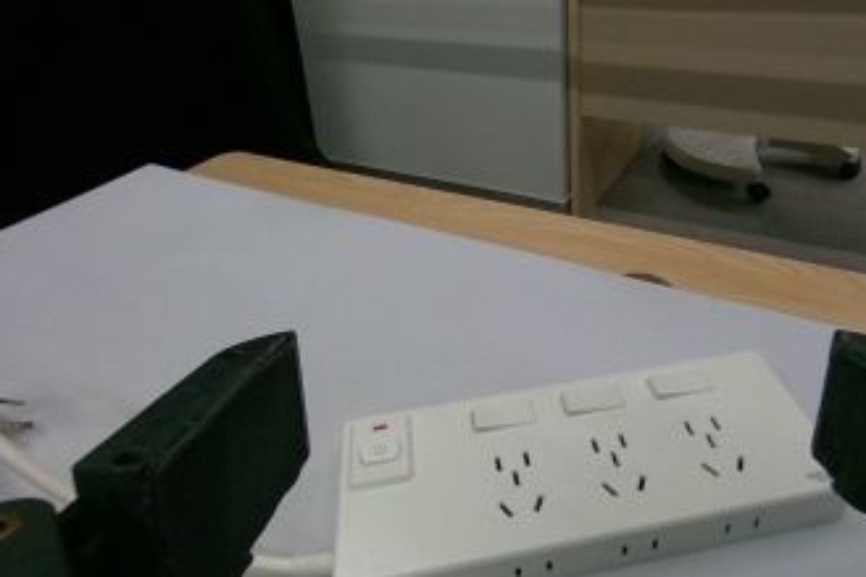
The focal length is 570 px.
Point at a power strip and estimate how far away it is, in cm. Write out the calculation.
Position in the image: (559, 480)
Edge pixels: (558, 387), (593, 570)
Apparent size = √((593 - 558)² + (570 - 387)²) = 186 px
True size ≈ 8.5 cm
Depth = focal length × true size / apparent size = 570 × 8.5 / 186 = 26.0 cm
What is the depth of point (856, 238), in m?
1.55
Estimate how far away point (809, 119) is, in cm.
126.0
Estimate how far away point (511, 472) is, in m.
0.25
